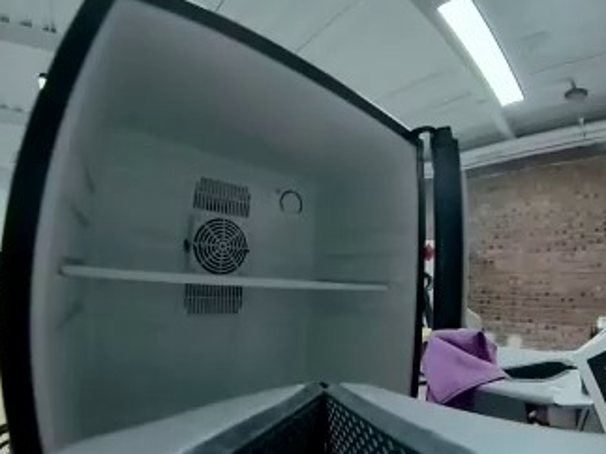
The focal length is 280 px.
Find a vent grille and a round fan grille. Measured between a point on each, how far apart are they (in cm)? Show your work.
Vent grille: pixel (214, 194), depth ≈ 40.2 cm
Round fan grille: pixel (218, 244), depth ≈ 38.9 cm
Difference in the image plane ≈ 7.7 cm
Depth difference = 40.2 − 38.9 = 1.3 cm
Distance = √(difference in the image plane² + depth difference²) = √(7.7² + 1.3²) = 7.8 cm
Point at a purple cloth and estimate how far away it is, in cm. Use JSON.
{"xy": [460, 359], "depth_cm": 23.3}
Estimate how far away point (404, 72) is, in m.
2.239
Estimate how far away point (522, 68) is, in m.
1.859
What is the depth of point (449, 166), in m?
0.356
